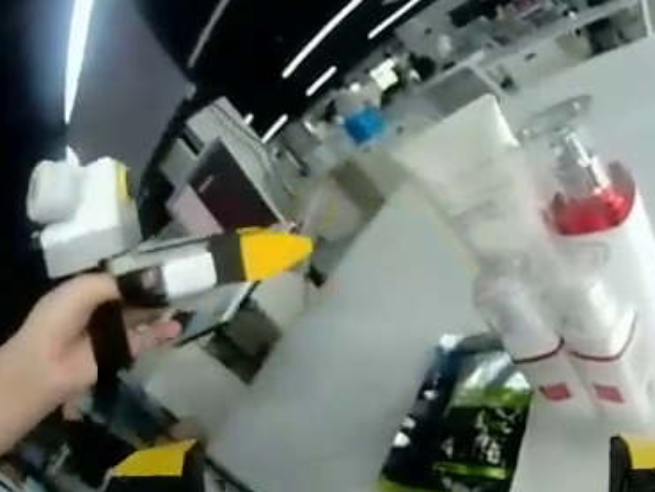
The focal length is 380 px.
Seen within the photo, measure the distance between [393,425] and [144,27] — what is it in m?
0.718

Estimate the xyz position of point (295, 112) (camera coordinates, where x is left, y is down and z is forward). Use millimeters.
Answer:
(502, -1862, 5067)

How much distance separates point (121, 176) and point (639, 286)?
0.305 m

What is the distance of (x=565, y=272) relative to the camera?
0.403 feet

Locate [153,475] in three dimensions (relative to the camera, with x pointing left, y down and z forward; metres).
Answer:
(0.051, 0.058, 0.080)

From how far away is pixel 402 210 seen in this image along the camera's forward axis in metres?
0.806

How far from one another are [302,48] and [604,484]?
5156mm

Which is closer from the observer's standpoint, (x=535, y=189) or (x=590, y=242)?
(x=590, y=242)

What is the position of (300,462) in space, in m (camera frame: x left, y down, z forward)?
(0.038, 0.226, 0.352)

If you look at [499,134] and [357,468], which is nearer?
[499,134]

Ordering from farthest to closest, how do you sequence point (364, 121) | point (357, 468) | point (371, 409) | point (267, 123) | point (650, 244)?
point (267, 123)
point (364, 121)
point (371, 409)
point (357, 468)
point (650, 244)

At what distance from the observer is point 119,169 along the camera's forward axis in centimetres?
22.9

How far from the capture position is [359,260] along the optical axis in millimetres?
748

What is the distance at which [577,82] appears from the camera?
2.309ft

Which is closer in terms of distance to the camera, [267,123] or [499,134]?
[499,134]

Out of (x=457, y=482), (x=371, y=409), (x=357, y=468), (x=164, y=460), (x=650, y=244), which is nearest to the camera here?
(x=164, y=460)

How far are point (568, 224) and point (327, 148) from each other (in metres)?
3.537

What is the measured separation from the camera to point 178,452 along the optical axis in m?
0.095

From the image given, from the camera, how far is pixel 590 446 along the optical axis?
153 millimetres

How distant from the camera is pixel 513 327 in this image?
0.146 metres

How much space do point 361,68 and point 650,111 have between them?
4.707 meters

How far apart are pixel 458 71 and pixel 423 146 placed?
6.315 ft

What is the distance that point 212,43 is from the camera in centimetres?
373.6
